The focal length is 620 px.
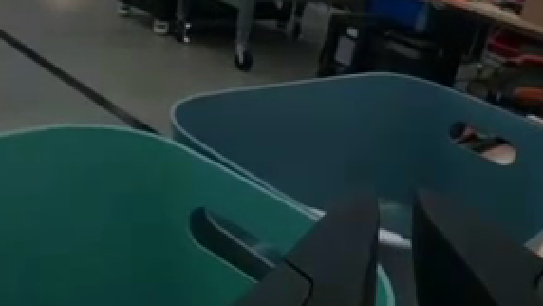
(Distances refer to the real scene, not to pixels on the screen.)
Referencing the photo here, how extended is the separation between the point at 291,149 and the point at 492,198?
0.603 feet

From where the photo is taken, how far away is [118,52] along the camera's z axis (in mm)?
3759

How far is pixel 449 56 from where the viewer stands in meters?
3.230

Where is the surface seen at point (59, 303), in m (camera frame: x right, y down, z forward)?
(-0.103, 0.074, 0.323)

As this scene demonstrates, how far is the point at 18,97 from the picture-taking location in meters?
2.858

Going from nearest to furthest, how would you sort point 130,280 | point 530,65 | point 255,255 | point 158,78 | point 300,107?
point 255,255 < point 130,280 < point 300,107 < point 530,65 < point 158,78

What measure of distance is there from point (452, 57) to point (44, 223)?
318.6 centimetres

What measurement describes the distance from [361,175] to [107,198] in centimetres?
26.7

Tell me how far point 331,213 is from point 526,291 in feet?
0.106

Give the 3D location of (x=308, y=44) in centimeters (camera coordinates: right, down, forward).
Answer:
(29.8, -85.0, 478.6)

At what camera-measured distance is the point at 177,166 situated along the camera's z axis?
30.3cm

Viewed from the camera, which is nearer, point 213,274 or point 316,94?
point 213,274

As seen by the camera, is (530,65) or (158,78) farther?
(158,78)

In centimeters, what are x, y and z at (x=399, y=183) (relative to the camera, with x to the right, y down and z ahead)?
(11.5, 2.7, 54.4)

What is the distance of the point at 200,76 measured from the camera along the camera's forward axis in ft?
11.886

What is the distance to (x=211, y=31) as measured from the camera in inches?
179.58

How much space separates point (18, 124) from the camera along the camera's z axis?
260.9 centimetres

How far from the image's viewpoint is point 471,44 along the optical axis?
3.424 m

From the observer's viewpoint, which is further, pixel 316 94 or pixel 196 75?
pixel 196 75

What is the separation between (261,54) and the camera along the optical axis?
4296 millimetres

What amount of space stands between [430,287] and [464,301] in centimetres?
1.5

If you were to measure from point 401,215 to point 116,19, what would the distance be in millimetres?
4219

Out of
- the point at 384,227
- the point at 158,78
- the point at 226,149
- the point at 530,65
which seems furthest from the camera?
the point at 158,78
